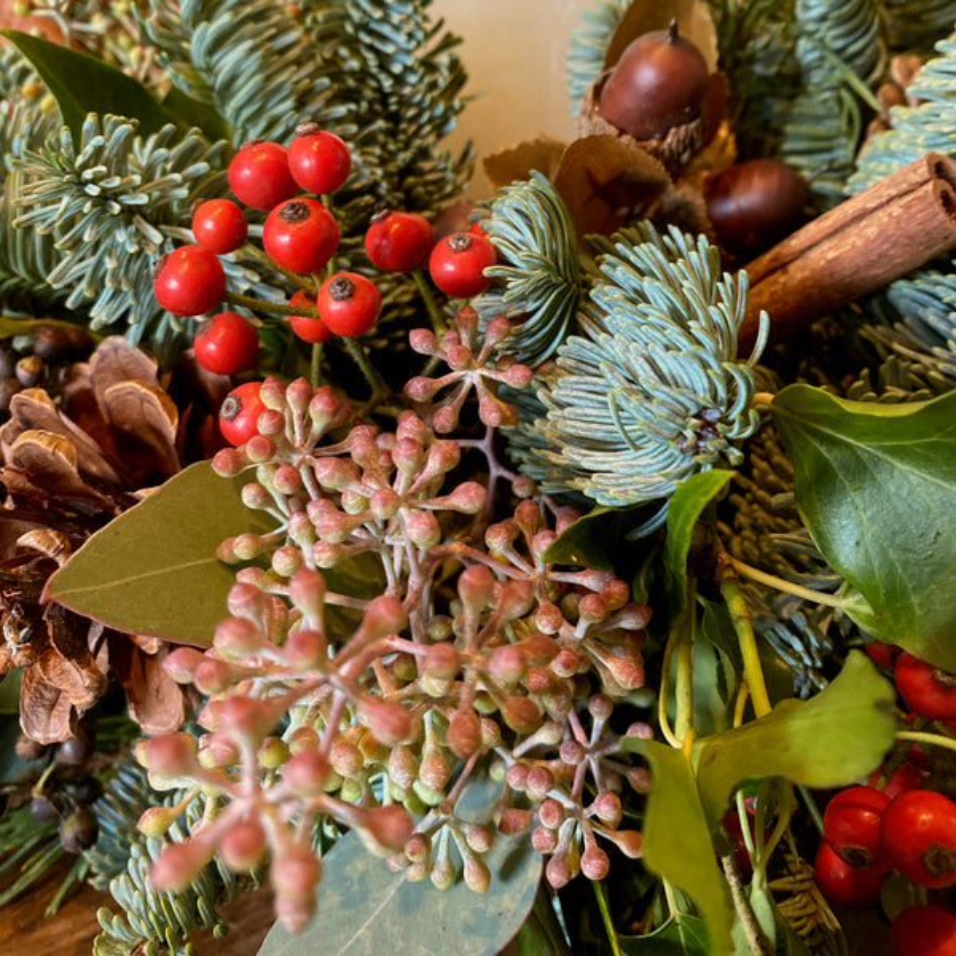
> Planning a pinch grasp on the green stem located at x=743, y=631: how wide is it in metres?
approx. 0.003 metres
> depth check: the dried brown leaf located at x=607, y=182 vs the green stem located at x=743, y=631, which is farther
the dried brown leaf
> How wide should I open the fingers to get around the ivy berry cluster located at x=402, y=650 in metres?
approx. 0.071 metres
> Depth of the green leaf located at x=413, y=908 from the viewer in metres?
approx. 0.216 metres
